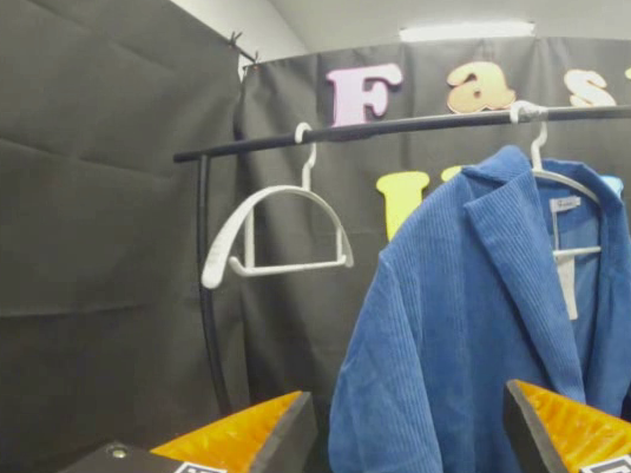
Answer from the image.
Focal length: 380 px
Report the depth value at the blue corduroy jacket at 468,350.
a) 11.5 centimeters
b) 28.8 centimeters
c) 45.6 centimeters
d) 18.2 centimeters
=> b
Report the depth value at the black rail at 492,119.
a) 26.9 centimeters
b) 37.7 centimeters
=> b
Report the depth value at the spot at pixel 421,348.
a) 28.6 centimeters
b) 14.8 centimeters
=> a
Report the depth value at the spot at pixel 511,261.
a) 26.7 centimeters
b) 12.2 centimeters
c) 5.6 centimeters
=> a
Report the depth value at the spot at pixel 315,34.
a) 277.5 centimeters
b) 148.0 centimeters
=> a
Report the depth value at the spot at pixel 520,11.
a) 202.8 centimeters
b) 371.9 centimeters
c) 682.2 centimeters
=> a
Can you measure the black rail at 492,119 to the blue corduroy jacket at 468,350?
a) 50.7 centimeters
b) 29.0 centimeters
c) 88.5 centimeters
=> b
